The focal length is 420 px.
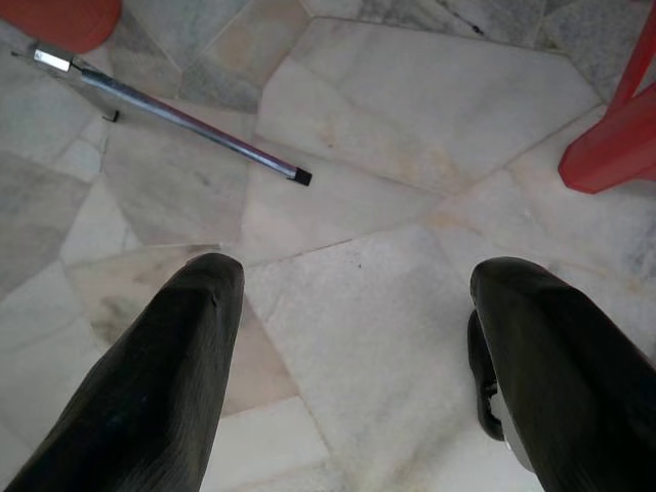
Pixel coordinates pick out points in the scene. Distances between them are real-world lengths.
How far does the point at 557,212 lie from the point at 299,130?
0.417 meters

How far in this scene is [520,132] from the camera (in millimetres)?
623

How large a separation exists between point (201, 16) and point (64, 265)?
0.531 meters

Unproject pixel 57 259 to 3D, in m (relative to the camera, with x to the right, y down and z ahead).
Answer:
(-0.531, 0.025, 0.791)

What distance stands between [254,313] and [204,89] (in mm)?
403

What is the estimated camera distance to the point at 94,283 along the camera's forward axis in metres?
0.765

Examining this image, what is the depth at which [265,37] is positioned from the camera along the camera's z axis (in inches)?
28.11

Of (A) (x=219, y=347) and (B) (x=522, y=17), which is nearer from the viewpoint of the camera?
(A) (x=219, y=347)

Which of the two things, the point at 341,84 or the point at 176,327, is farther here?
the point at 341,84

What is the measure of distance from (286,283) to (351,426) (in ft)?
0.803

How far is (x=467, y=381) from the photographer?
0.610 m

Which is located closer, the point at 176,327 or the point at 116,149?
the point at 176,327

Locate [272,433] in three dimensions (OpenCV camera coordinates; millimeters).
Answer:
(-100, 300, 667)

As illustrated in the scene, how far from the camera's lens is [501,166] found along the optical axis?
625 mm

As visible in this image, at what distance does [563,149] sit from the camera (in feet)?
1.999

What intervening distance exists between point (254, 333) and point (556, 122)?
1.866ft

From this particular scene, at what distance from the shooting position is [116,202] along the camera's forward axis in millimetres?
763

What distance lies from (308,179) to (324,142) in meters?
0.067

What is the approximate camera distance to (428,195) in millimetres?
644

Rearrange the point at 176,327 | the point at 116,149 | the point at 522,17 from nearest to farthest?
the point at 176,327
the point at 522,17
the point at 116,149

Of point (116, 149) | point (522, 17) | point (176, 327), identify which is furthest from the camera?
point (116, 149)

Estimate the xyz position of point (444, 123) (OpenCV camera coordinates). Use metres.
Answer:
(0.171, -0.192, 0.647)

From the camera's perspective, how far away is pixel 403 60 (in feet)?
2.181
